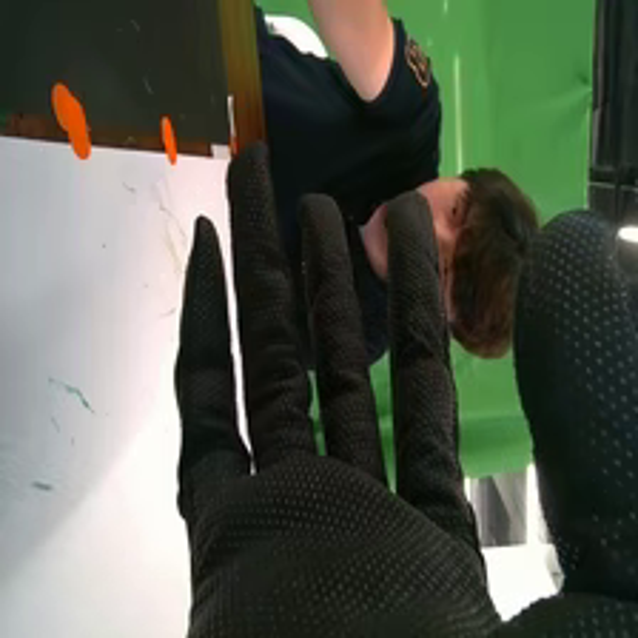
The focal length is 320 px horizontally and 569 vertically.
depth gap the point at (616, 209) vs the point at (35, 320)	2.586m.
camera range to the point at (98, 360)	0.173m.
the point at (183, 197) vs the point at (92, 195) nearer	The point at (92, 195).
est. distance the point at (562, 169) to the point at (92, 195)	1.692m.
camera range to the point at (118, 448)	0.183m.
